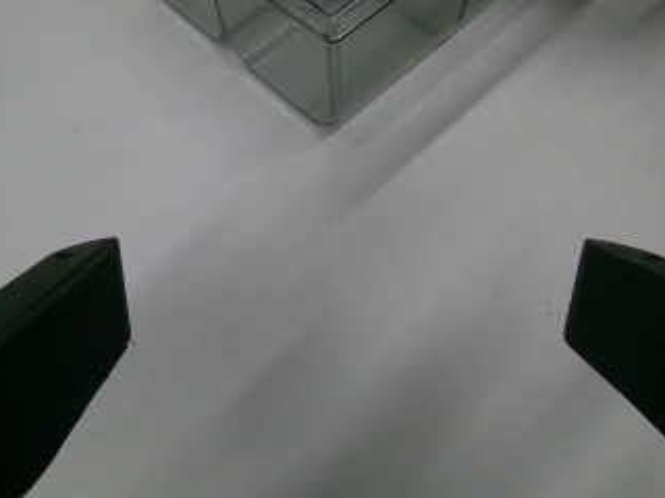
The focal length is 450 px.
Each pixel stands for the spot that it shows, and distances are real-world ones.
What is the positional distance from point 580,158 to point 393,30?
0.252ft

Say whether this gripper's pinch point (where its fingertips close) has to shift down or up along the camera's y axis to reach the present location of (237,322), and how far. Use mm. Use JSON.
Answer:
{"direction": "down", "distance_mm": 21}

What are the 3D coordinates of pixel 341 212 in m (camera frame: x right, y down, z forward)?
(0.003, -0.012, 0.151)

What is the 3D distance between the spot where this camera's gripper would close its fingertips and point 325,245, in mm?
35

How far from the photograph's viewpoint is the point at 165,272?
5.70 inches

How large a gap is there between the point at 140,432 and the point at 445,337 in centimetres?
9.3

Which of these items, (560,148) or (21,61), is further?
(21,61)

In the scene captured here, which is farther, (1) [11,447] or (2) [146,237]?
(2) [146,237]

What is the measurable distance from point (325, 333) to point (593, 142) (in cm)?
11.2

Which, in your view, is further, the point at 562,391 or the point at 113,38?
the point at 113,38

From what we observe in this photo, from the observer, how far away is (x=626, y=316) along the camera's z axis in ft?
0.238

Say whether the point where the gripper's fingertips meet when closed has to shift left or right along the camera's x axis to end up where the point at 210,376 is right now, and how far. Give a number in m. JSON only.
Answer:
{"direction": "left", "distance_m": 0.041}

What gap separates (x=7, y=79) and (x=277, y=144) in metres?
0.120

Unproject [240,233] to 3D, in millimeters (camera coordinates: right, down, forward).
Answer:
(-31, -5, 149)

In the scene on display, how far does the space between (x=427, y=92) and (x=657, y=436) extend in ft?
0.420

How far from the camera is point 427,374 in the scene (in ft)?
0.427

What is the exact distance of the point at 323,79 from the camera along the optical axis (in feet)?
0.496

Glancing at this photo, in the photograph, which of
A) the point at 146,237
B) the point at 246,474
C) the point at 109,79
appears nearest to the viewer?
the point at 246,474

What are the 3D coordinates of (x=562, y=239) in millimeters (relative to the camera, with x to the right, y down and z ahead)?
(72, -3, 144)

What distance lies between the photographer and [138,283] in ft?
0.471

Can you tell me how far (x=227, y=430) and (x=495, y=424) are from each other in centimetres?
7.4

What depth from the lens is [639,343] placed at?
0.072 meters

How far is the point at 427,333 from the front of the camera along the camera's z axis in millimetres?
135

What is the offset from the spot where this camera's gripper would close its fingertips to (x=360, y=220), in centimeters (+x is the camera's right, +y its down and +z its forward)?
(0.4, -1.1, 3.7)

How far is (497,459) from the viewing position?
122mm

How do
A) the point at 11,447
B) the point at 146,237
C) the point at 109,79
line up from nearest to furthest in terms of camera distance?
the point at 11,447, the point at 146,237, the point at 109,79

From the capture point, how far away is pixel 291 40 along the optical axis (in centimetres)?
14.6
